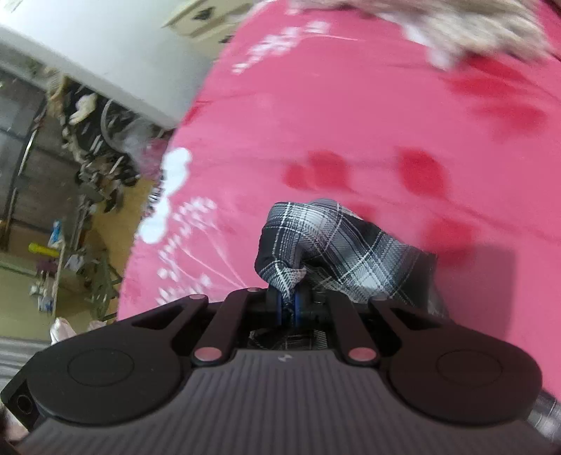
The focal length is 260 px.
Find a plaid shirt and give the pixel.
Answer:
(337, 252)

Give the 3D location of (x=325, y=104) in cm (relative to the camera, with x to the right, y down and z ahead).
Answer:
(4.7, -15.1, 28.6)

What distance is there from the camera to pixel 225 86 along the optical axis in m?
0.428

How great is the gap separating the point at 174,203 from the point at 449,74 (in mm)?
420

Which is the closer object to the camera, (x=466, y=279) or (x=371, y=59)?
(x=466, y=279)

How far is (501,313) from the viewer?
0.138 m

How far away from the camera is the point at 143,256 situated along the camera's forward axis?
41.8cm

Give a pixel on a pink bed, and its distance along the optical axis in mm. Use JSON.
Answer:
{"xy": [351, 116], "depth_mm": 262}

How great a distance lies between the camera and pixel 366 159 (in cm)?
23.9

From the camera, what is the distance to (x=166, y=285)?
0.355 m

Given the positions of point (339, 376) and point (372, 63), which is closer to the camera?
point (339, 376)

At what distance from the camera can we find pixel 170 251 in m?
0.371

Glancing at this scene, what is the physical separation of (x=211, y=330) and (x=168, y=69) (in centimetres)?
152.1

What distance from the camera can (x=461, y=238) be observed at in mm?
172

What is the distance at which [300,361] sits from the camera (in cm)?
5.8

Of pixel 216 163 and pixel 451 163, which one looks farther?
pixel 216 163

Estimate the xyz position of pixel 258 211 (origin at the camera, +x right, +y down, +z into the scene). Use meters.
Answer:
(-0.031, -0.021, 0.296)

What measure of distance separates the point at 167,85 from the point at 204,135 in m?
1.101

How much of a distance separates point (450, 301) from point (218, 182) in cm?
30.6
